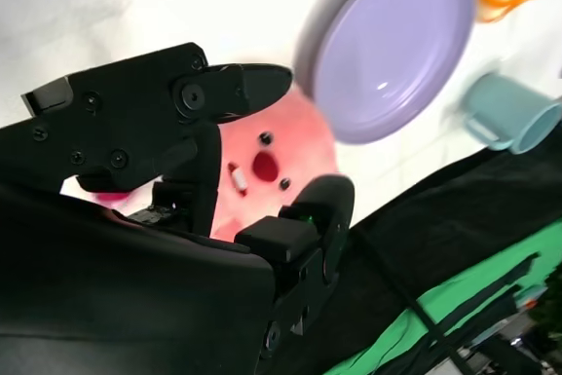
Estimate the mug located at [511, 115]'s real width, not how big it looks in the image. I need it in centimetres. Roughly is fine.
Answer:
It's about 12 cm across.
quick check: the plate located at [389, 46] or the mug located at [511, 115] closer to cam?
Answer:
It looks like the plate is nearer.
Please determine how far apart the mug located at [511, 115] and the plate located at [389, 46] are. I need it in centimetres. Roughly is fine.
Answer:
Best guess: 21 cm.
